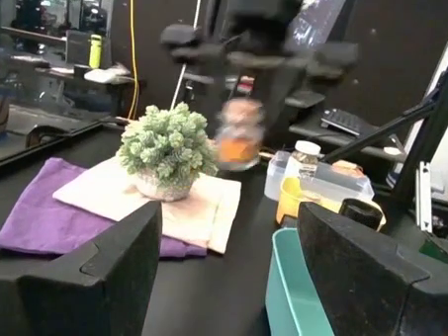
Measure how far the plant seen at (x=167, y=149) is from the gripper's fingertips. Measure in metres.
Answer:
I estimate 0.330 metres.
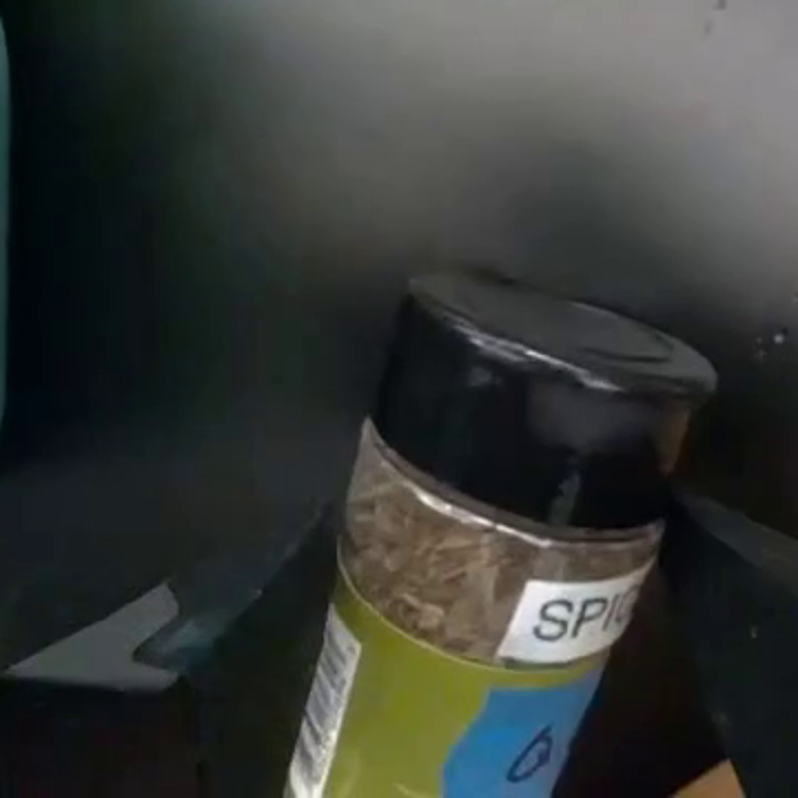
Measure how far the spice jar seen at (x=499, y=553) is from the gripper's fingertips. Measure in metres.
Answer:
I estimate 0.026 metres.
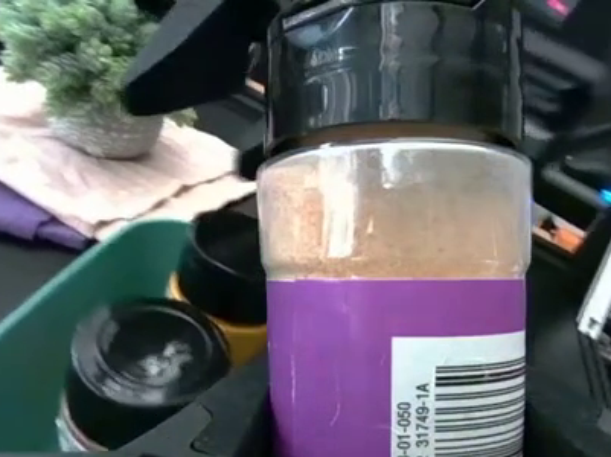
Measure how far the purple-labelled spice jar is from the gripper's fingertips. Measure in metres.
Answer:
I estimate 0.046 metres.
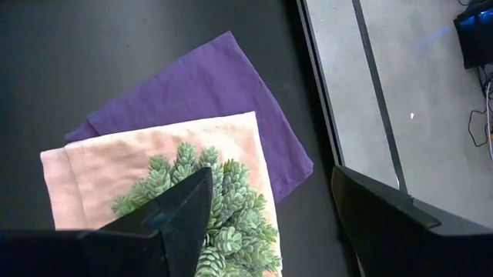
Measure how far the pink cloth seen at (x=115, y=157) is from the gripper's fingertips. Measure in metres.
Answer:
I estimate 0.225 metres.
